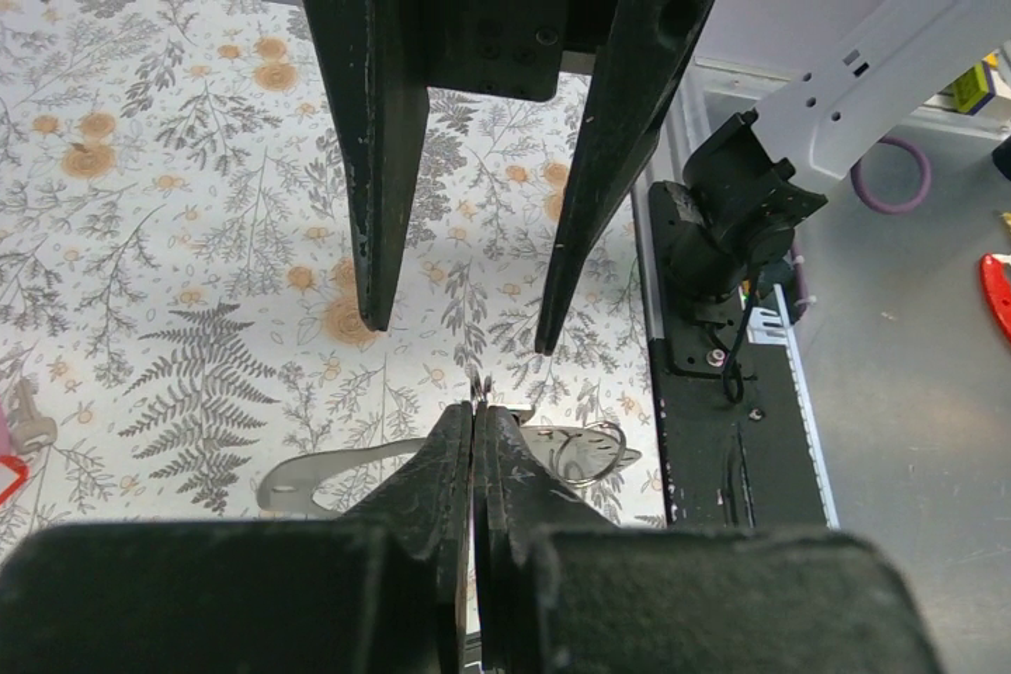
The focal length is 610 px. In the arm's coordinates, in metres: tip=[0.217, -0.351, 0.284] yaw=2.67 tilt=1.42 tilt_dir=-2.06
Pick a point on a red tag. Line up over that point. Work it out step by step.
Red tag: at (2, 476)
Spot straight below the gripper: (428, 592)
Error right in the image ~ -0.266 m
Error up in the image ~ 0.056 m
Image right, in the arm's axes = (cos(yaw), sin(yaw)) = (cos(2.67), sin(2.67)) = (-0.891, 0.454)
Image up, in the arm's axes = (-sin(yaw), cos(yaw)) = (-0.454, -0.891)
Move = error right * image right + error up * image up = -0.266 * (-0.891, 0.454) + 0.056 * (-0.454, -0.891) = (0.212, -0.171) m
New position = tip + move = (0.217, -0.351) + (0.212, -0.171) = (0.429, -0.522) m
Length of the move = sqrt(0.212**2 + (-0.171)**2) = 0.272 m
Lined up already (within 0.02 m)? 0.272 >= 0.02, so no
